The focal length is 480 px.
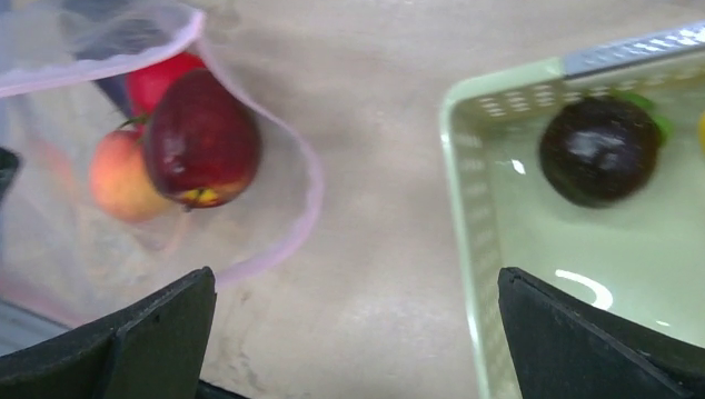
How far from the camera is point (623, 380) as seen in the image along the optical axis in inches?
3.06

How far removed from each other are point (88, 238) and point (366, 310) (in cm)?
31.8

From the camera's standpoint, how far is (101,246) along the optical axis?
0.500m

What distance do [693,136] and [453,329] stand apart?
199mm

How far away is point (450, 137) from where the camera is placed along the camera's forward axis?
0.260 meters

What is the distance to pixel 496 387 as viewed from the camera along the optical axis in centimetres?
27.2

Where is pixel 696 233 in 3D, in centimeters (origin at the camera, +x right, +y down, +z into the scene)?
(20.7, 2.1, 28.3)

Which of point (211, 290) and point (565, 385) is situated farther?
point (211, 290)

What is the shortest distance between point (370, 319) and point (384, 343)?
0.070 ft

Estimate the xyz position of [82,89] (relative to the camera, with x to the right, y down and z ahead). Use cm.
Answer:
(-27.5, -11.2, 49.5)

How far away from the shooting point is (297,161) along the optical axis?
39.7cm

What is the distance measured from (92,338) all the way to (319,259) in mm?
306

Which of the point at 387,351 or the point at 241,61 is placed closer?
the point at 387,351

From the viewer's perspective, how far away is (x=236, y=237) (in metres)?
0.427

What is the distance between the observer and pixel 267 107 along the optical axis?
40.5 cm

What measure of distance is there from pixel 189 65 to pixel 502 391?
0.297 meters

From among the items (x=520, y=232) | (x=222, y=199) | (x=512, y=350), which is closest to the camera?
(x=512, y=350)

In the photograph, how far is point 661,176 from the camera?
28.9 cm

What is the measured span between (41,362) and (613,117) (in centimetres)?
26.5

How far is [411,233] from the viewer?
0.360 meters

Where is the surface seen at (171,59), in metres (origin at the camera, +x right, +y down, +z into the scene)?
(-0.126, -0.097, 0.338)

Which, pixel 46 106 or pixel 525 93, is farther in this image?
pixel 46 106

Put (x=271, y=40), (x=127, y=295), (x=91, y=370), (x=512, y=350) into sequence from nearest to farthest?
(x=91, y=370) → (x=512, y=350) → (x=271, y=40) → (x=127, y=295)
